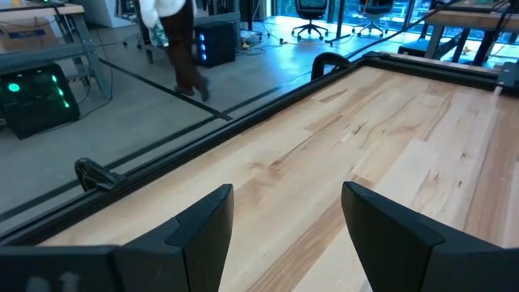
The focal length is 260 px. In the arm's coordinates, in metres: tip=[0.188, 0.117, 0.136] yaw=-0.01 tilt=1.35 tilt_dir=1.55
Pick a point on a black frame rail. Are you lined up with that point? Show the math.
Black frame rail: at (47, 224)
Spot straight below the gripper: below the picture
Offset right in the picture ≈ -0.237 m
Offset up in the picture ≈ 0.110 m
Picture right, in the arm's axes = (cos(yaw), sin(yaw)) = (cos(-0.01), sin(-0.01)) = (1.000, -0.010)
Picture up, in the arm's axes = (-sin(yaw), cos(yaw)) = (0.010, 1.000)
Move = offset right * picture right + offset up * picture up = -0.237 * (1.000, -0.010) + 0.110 * (0.010, 1.000) = (-0.236, 0.112) m
New position = tip + move = (0.188, 0.117) + (-0.236, 0.112) = (-0.048, 0.229) m
Length of the move = sqrt((-0.236)^2 + 0.112^2) = 0.261 m
Lined up (within 0.02 m)? 0.261 >= 0.02, so no
